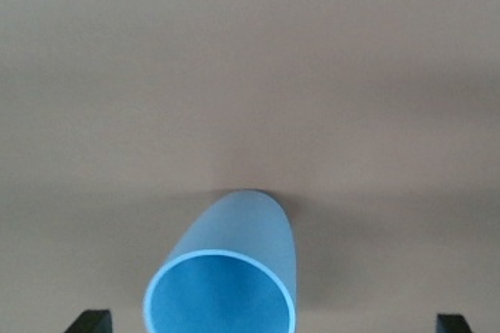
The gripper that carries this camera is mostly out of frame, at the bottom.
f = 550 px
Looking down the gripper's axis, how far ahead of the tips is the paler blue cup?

Around 16.1 cm.

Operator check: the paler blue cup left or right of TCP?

Left.

